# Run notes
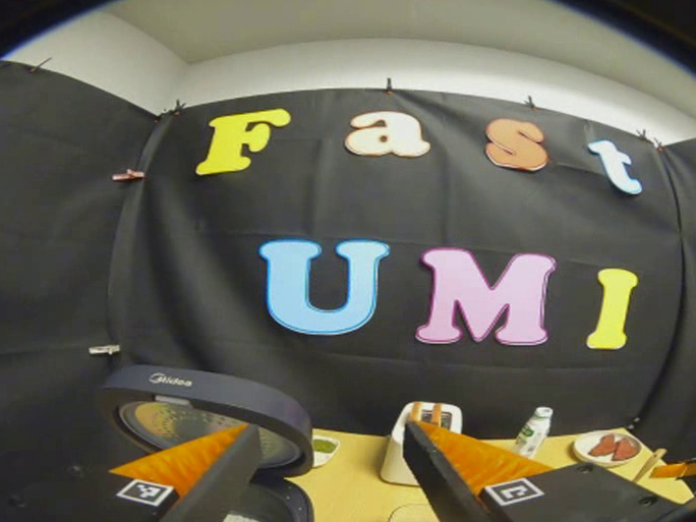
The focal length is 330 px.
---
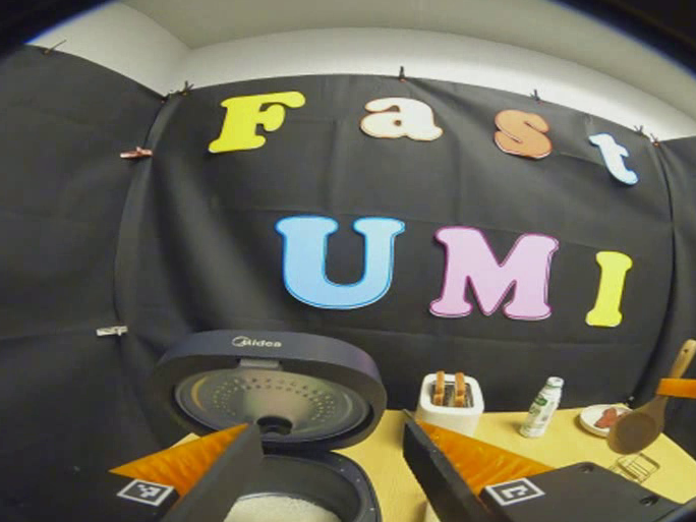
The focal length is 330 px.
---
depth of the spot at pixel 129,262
Somewhere near 0.844 metres.

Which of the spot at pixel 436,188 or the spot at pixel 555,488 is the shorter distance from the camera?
The spot at pixel 555,488, I think.

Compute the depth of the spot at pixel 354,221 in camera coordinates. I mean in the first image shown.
The spot at pixel 354,221 sits about 0.835 metres away.

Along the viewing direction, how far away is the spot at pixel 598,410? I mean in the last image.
I'd estimate 0.623 metres.

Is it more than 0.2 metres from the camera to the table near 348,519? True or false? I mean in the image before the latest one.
true

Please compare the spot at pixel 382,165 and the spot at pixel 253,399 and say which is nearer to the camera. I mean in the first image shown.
The spot at pixel 253,399.

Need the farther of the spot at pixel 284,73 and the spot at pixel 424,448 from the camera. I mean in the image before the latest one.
The spot at pixel 284,73 sits farther back.

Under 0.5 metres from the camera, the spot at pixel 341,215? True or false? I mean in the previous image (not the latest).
false

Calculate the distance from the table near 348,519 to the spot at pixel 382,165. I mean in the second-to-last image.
The distance is about 0.909 metres.

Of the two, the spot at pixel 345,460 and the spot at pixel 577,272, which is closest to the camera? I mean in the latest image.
It looks like the spot at pixel 345,460 is nearer.

